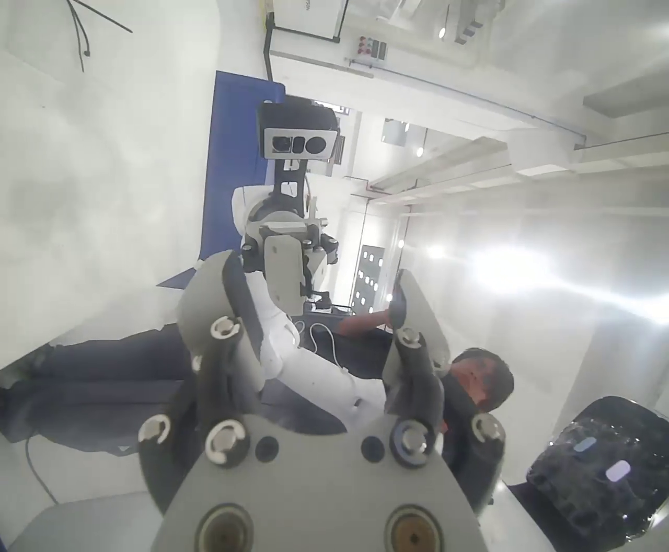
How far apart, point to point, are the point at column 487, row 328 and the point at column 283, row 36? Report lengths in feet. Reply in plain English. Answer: The 3D distance between the point at column 487, row 328 and the point at column 283, row 36 comes to 20.6 ft.
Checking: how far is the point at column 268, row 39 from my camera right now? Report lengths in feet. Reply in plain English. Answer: Along the camera's viewing axis, the point at column 268, row 39 is 11.4 ft out.
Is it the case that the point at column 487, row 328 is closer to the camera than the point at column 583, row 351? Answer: Nope.
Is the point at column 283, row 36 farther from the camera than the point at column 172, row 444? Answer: Yep.
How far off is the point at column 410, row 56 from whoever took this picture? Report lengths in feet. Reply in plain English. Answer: The estimated depth of the point at column 410, row 56 from the camera is 11.9 ft.
